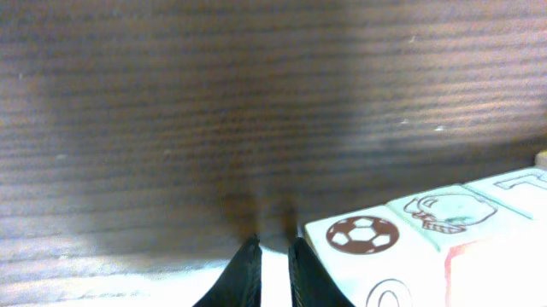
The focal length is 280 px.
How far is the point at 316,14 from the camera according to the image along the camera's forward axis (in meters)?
0.082

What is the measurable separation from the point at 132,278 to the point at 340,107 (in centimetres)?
9.2

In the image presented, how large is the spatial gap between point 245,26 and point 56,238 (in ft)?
0.295

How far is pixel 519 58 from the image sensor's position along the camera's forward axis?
94mm

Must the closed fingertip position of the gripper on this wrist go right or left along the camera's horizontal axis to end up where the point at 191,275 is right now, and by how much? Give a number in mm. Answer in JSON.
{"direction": "left", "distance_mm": 29}

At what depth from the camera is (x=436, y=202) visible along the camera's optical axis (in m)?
0.095

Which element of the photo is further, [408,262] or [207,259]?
[207,259]

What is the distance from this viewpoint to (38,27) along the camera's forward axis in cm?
7.4

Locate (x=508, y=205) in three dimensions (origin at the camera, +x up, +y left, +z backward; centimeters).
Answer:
(-1.7, -7.6, -8.9)

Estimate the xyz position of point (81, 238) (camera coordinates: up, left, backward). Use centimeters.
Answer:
(-2.7, 6.3, -9.0)

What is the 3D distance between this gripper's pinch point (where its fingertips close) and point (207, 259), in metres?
0.023

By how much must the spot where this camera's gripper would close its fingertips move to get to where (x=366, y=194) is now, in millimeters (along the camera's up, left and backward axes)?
(20, -33, -3)

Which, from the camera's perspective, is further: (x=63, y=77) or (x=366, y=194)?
(x=366, y=194)

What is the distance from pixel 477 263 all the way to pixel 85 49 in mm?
129

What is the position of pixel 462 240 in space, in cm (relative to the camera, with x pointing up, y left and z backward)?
(-2.4, -5.3, -7.8)

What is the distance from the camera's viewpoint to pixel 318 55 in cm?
8.5

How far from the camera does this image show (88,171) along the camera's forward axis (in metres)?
0.085

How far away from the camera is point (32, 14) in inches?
2.88

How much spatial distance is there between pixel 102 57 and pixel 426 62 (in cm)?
9.9

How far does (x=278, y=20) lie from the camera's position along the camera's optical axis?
81 millimetres

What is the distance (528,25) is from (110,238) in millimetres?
156

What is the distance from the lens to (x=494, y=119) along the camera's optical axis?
0.098 meters
